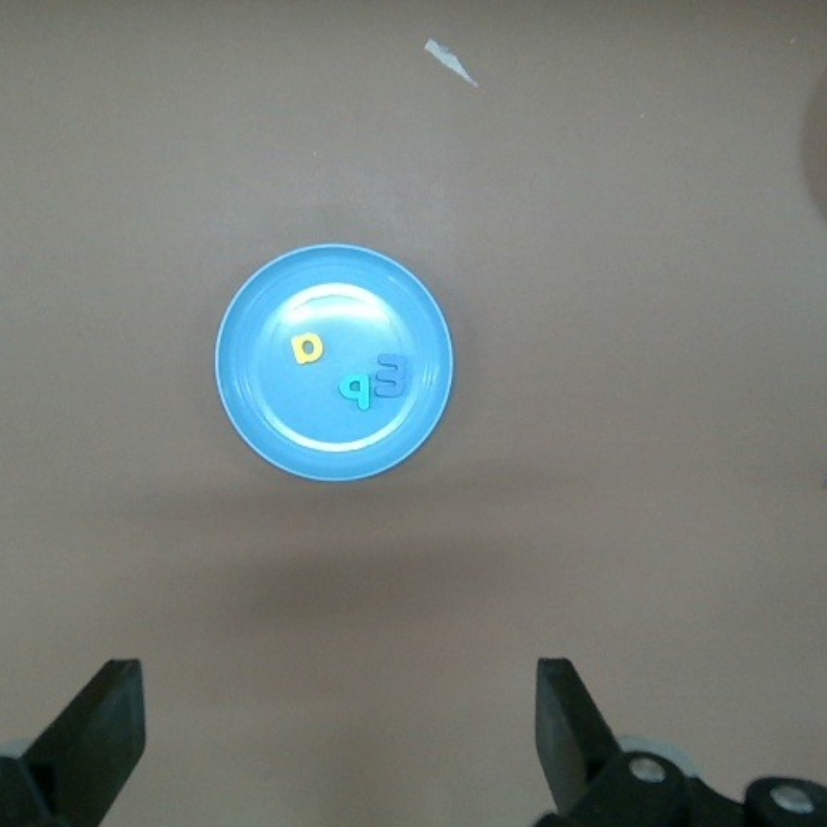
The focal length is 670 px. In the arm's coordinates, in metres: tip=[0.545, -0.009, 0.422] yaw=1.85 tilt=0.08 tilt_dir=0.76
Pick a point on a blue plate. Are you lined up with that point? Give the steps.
Blue plate: at (302, 429)
Where the gripper would land: (355, 417)
Offset right in the image ≈ -0.045 m
Offset up in the image ≈ -0.010 m
Image right, in the arm's axes = (cos(yaw), sin(yaw)) = (cos(1.85), sin(1.85)) = (-0.276, 0.961)
Image up, in the arm's axes = (-sin(yaw), cos(yaw)) = (-0.961, -0.276)
Move = offset right · image right + offset up · image up = -0.045 · (-0.276, 0.961) + (-0.010) · (-0.961, -0.276) = (0.022, -0.040) m
Target = tip + move = (0.545, -0.009) + (0.022, -0.040) = (0.567, -0.049) m
Distance to move = √(0.022² + (-0.040)²) = 0.046 m
Lined up (within 0.02 m)? 0.046 ≥ 0.02, so no
